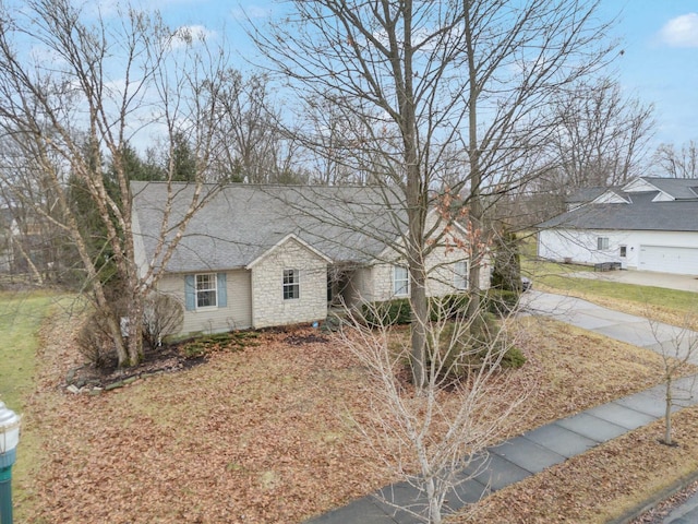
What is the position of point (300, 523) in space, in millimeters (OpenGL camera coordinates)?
(-644, -3466, -5500)

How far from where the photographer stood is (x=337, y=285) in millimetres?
16969

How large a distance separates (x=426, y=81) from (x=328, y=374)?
7372mm

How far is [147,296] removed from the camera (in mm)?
12898

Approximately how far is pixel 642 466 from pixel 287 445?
6.03 metres

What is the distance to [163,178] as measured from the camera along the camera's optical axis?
24906mm

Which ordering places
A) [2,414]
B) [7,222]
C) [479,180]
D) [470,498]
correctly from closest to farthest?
[2,414] → [470,498] → [479,180] → [7,222]

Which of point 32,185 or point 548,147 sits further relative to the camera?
point 32,185

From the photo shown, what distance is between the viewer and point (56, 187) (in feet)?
34.0

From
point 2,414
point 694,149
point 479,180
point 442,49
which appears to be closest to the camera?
point 2,414

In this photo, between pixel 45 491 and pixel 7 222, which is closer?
pixel 45 491

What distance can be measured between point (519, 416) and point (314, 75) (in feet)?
26.6

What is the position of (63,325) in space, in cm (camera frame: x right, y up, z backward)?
(-1162, -260, -1689)

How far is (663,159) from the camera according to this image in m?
56.3

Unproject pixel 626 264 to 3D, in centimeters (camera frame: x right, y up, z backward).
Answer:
(2141, -21, -3197)

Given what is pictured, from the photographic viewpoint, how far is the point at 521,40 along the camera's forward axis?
307 inches

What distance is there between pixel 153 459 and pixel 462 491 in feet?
16.8

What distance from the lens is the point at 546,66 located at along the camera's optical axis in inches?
312

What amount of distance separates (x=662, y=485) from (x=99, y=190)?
13214 millimetres

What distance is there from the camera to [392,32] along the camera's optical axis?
26.4 feet

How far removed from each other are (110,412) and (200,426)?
7.70 feet

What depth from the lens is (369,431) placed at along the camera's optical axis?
26.5 ft

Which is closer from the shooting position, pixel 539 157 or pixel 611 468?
pixel 611 468
